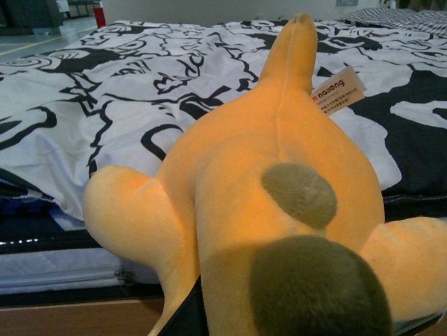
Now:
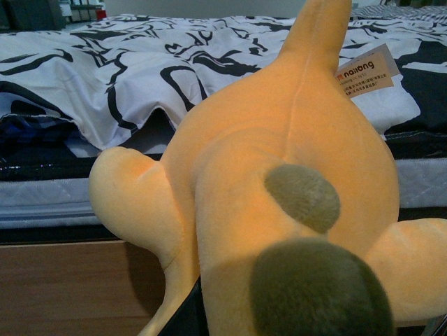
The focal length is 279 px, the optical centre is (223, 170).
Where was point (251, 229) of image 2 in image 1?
moved
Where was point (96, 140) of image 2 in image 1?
[79, 212]
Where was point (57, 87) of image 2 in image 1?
[38, 164]
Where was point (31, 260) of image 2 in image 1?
[20, 321]
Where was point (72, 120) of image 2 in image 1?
[54, 199]
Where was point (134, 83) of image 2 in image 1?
[115, 156]
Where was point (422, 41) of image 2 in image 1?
[413, 70]
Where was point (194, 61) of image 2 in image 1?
[181, 107]
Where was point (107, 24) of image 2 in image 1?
[101, 38]
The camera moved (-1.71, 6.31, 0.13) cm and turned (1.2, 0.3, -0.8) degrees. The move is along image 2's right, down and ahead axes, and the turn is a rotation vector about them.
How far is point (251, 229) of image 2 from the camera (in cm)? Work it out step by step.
In image 1: it moved, so can't triangulate
Estimated depth ≈ 6.3 cm
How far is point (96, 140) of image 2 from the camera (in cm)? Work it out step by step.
In image 1: (79, 212)
Lens distortion: small
Corrected for the turn = (79, 212) rotated by (-1.2, -0.3, 0.8) degrees = (76, 216)
Shift in y = 216 − 140 = 76 px
Pixels from centre = 216 − 170 = 46 px
Depth = (focal length × move down − pixels from centre × move ahead) ÷ shift = (279 × 6.31 − 46 × 0.13) ÷ 76 = (1760.49 − 5.98) ÷ 76 = 1754.51 ÷ 76 = 23.1 cm
